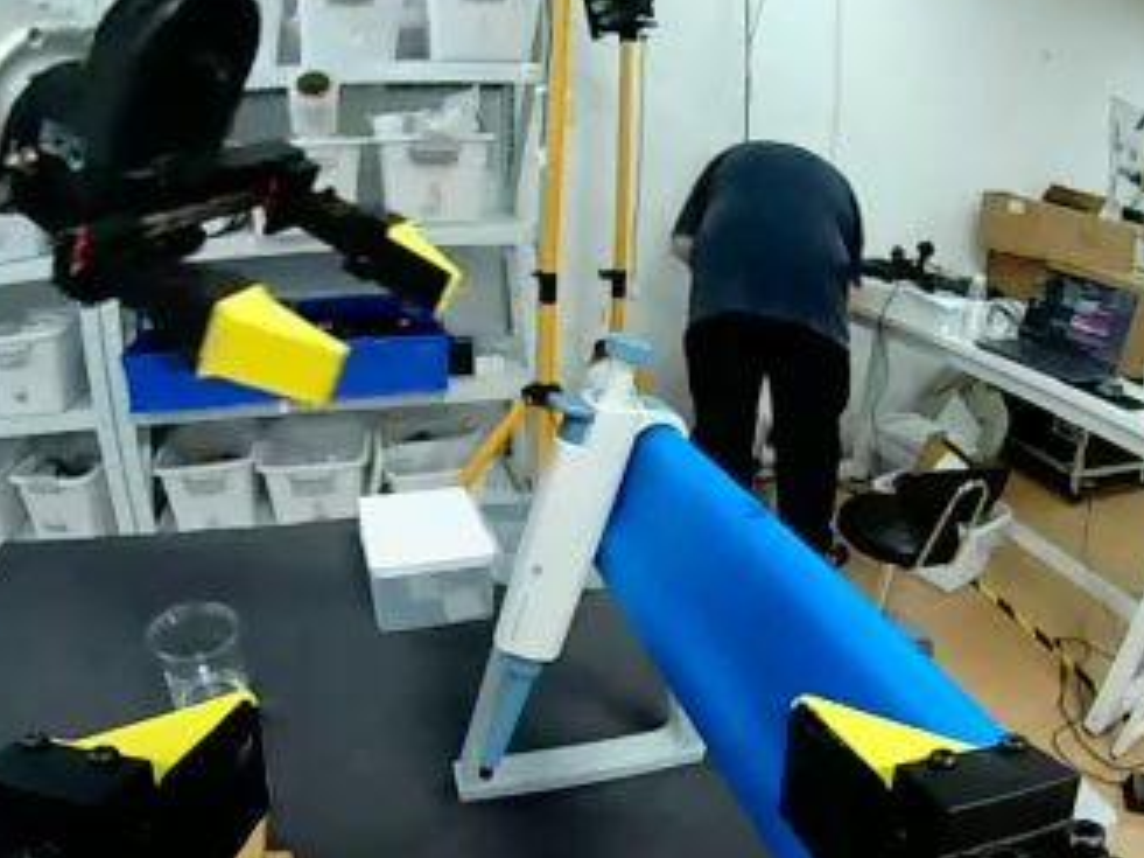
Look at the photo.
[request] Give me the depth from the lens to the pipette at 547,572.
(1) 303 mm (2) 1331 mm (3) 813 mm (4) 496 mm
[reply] (1)
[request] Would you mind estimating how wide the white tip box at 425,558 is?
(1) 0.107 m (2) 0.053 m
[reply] (1)
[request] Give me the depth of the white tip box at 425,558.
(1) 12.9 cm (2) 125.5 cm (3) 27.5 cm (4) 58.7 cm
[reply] (4)
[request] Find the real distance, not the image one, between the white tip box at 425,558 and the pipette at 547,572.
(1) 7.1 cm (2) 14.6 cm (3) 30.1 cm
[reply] (3)
